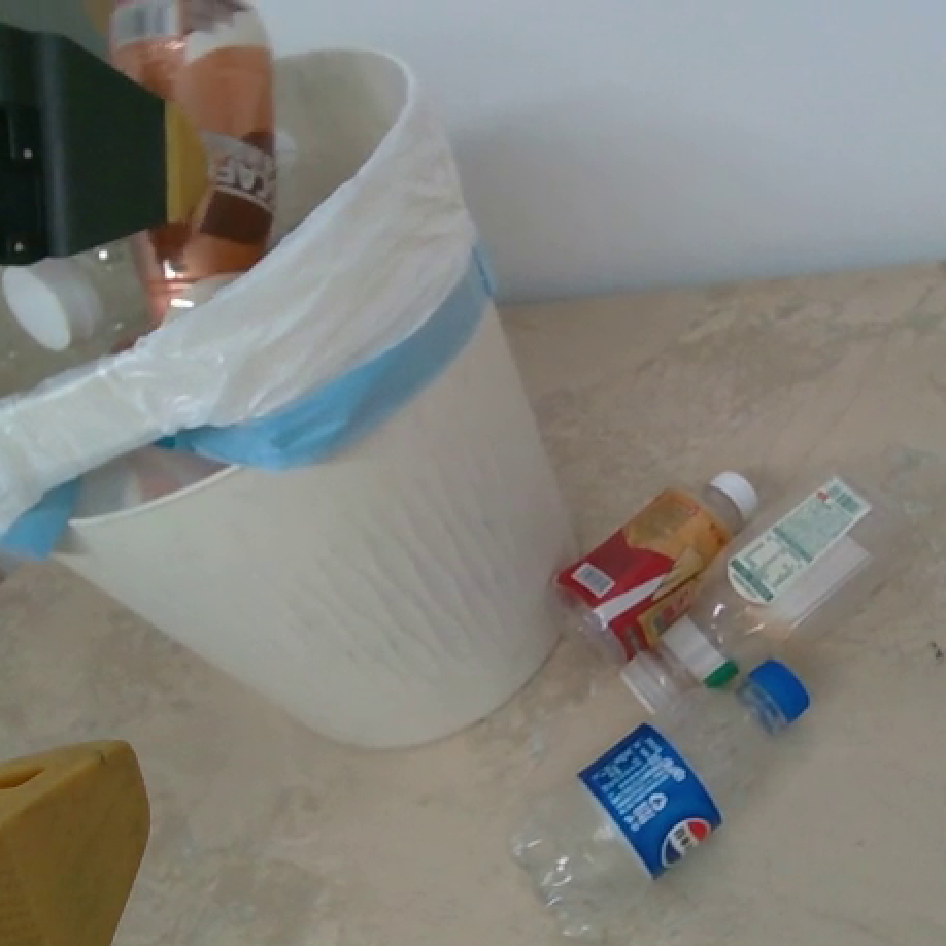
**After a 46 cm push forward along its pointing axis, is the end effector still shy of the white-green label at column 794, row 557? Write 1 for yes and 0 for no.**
0

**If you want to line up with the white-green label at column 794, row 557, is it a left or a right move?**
right

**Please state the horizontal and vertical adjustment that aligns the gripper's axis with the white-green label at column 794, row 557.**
12.1 cm right, then 13.9 cm down

